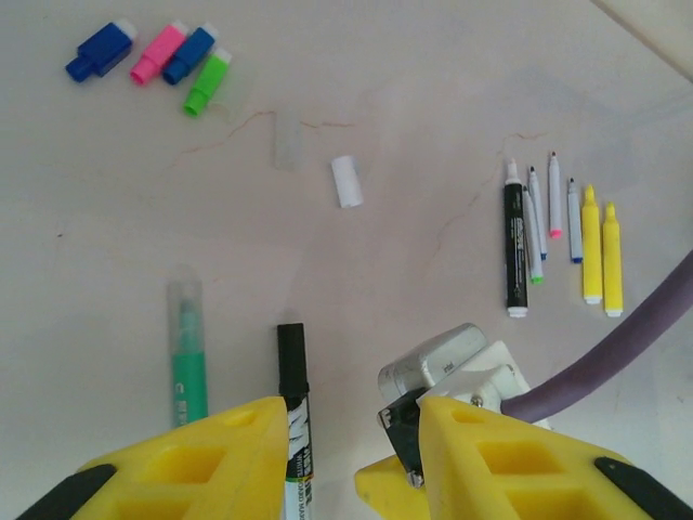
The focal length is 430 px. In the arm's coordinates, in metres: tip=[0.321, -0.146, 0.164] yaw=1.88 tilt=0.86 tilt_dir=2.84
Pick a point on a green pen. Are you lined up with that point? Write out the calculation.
Green pen: at (190, 374)
Going straight down, the gripper lands at: (197, 385)
Error right in the picture ≈ -0.004 m
Error up in the picture ≈ 0.006 m
Picture right, in the arm's axes = (cos(yaw), sin(yaw)) = (cos(1.88), sin(1.88)) = (-0.304, 0.953)
Picture up, in the arm's axes = (-sin(yaw), cos(yaw)) = (-0.953, -0.304)
Move = error right × picture right + error up × picture up = -0.004 × (-0.304, 0.953) + 0.006 × (-0.953, -0.304) = (-0.005, -0.006) m
New position = tip + move = (0.321, -0.146) + (-0.005, -0.006) = (0.316, -0.152) m
Length of the move = √((-0.005)² + (-0.006)²) = 0.008 m
Lined up (within 0.02 m)? 0.008 < 0.02, so yes
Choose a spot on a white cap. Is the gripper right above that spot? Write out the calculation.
White cap: at (347, 181)
Going straight down, the gripper lands at: (197, 385)
Error right in the picture ≈ 0.083 m
Error up in the picture ≈ 0.121 m
Picture right, in the arm's axes = (cos(yaw), sin(yaw)) = (cos(1.88), sin(1.88)) = (-0.304, 0.953)
Picture up, in the arm's axes = (-sin(yaw), cos(yaw)) = (-0.953, -0.304)
Move = error right × picture right + error up × picture up = 0.083 × (-0.304, 0.953) + 0.121 × (-0.953, -0.304) = (-0.141, 0.042) m
New position = tip + move = (0.321, -0.146) + (-0.141, 0.042) = (0.180, -0.104) m
Length of the move = √((-0.141)² + 0.042²) = 0.147 m
Lined up (within 0.02 m)? 0.147 ≥ 0.02, so no
